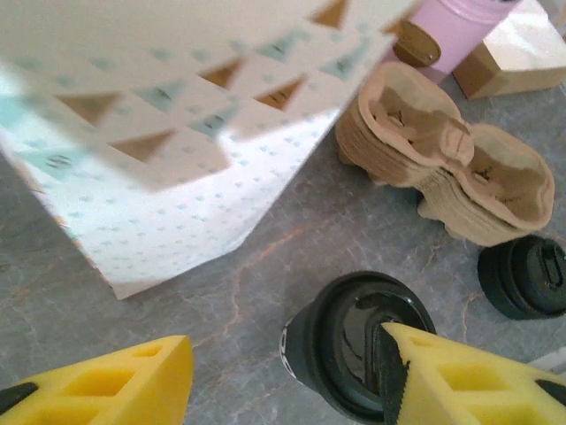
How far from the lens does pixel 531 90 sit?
1.789 ft

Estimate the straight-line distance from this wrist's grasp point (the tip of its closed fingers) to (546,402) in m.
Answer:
0.057

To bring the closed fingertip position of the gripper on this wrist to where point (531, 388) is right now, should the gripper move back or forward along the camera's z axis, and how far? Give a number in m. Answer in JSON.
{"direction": "back", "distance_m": 0.034}

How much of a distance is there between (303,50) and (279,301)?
25.5cm

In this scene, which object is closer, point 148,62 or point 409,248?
point 148,62

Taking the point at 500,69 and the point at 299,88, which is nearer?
the point at 299,88

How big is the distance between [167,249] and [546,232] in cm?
47.8

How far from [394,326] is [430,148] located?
0.285 meters

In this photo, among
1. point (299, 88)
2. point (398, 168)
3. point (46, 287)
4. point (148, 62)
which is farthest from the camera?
point (398, 168)

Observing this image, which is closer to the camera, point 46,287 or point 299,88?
point 299,88

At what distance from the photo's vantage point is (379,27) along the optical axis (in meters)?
0.098

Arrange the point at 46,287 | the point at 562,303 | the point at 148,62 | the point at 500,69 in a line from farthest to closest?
1. the point at 500,69
2. the point at 562,303
3. the point at 46,287
4. the point at 148,62

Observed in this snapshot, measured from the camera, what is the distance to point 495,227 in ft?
1.051

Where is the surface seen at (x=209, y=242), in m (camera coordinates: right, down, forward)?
(-0.044, 0.018, 0.219)

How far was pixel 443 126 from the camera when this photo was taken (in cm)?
34.7

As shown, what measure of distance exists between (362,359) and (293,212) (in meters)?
0.181

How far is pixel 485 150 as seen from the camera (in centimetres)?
36.1

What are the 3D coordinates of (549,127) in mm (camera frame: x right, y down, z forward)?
(415, -131, 527)

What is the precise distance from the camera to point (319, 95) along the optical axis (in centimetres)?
12.0

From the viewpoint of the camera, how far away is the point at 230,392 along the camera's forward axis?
0.278 m

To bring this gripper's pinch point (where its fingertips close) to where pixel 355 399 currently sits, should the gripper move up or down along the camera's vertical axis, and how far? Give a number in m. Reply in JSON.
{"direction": "down", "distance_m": 0.066}

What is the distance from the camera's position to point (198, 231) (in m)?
0.190

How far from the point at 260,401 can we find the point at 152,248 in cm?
17.6

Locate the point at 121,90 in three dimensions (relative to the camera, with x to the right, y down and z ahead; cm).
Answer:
(-3.5, -2.7, 7.6)

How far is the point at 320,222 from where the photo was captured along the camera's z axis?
357 mm

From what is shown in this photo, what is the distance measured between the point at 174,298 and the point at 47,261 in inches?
4.10

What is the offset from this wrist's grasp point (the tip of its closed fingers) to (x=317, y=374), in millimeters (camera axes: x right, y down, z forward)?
(21, 55, 100)
